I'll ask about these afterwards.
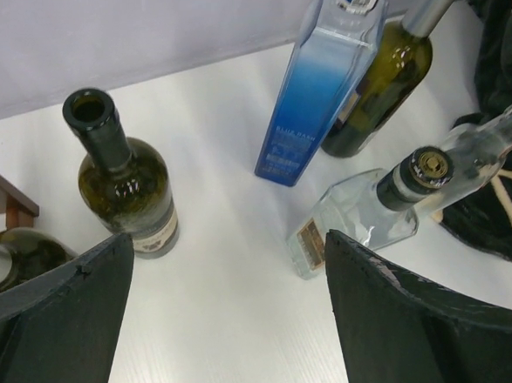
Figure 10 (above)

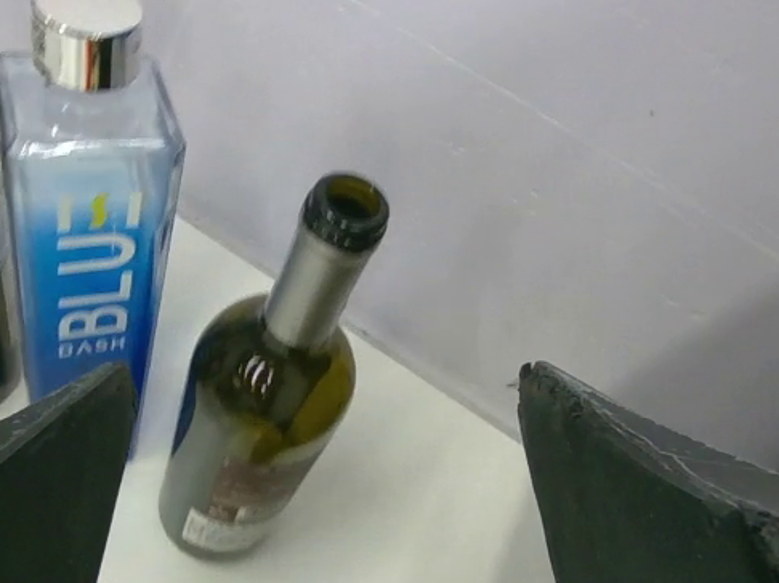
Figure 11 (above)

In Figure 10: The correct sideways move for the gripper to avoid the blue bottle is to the left.
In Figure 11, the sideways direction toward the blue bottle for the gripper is left.
